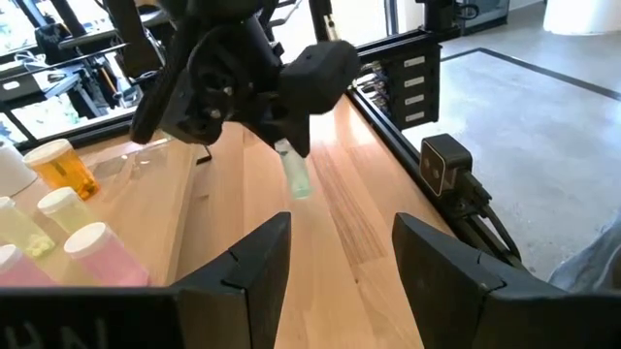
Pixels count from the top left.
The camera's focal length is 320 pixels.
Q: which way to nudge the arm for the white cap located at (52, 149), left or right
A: Left
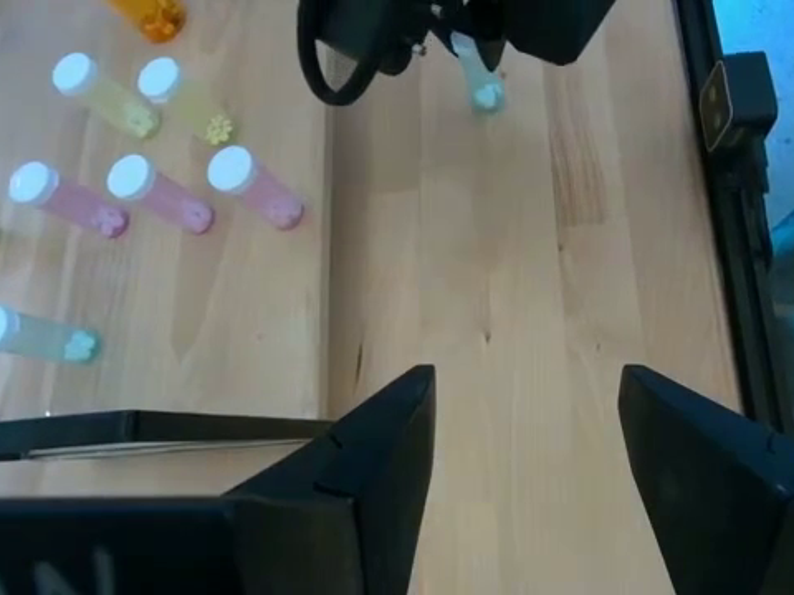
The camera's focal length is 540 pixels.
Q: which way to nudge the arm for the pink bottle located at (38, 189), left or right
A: Left
